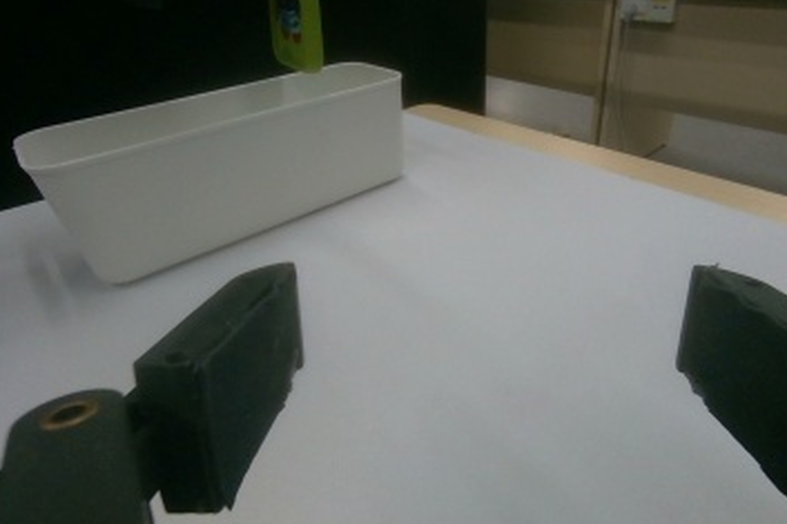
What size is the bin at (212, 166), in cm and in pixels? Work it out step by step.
Physical size ≈ 25.7 cm
Edge pixels: (55, 211), (401, 136)
Size in pixels = √((401 − 55)² + (211 − 136)²) = 354 px
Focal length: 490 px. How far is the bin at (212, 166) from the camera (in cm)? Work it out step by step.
Depth = focal length × physical size / size in pixels = 490 × 25.7 / 354 = 35.6 cm
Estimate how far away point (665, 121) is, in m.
2.09
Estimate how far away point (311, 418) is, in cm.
23.8
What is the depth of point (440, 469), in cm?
21.2
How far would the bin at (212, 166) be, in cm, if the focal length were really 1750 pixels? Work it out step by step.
Depth = focal length × physical size / size in pixels = 1750 × 25.7 / 354 = 127.0 cm
